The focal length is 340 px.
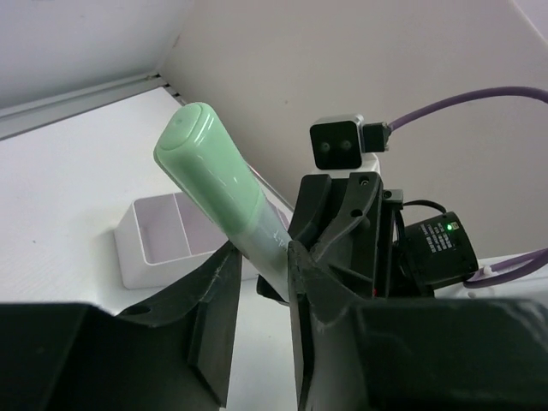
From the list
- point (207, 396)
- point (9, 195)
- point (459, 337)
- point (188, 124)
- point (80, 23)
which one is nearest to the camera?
point (459, 337)

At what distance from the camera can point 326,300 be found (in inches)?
3.18

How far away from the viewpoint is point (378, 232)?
214mm

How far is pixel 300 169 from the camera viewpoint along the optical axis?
82.7 cm

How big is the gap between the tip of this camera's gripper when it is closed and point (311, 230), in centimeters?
6.9

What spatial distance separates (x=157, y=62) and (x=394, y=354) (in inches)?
33.69

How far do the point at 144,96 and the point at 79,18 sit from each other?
18.4 cm

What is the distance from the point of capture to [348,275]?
0.194 meters

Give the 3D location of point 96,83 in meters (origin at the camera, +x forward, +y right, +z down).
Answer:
(0.613, -0.333, -0.234)

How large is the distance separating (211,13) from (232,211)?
72.1cm

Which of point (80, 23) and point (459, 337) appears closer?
point (459, 337)

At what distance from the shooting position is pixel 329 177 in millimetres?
249

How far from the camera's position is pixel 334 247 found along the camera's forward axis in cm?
19.0

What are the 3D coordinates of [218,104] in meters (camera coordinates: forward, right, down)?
(0.801, -0.138, -0.252)

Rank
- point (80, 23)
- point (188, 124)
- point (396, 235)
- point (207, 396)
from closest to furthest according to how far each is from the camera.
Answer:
point (207, 396)
point (188, 124)
point (396, 235)
point (80, 23)

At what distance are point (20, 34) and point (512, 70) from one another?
0.768 m

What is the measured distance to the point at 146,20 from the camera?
2.022ft

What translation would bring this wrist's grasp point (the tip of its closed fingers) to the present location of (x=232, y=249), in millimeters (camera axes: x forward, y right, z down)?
(-19, -11, -1)

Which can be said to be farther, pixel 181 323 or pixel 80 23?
pixel 80 23

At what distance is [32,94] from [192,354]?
1.940 feet

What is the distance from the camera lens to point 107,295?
0.398 metres

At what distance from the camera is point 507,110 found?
629 millimetres

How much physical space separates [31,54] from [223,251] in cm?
50.8

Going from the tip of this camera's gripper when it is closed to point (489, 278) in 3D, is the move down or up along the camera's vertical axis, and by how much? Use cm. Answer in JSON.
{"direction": "down", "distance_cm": 4.5}

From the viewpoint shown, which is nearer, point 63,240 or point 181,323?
point 181,323

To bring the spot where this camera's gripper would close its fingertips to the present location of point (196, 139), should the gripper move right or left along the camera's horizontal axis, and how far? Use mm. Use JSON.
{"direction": "left", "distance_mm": 19}

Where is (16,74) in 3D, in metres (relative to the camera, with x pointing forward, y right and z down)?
(0.455, -0.357, -0.186)
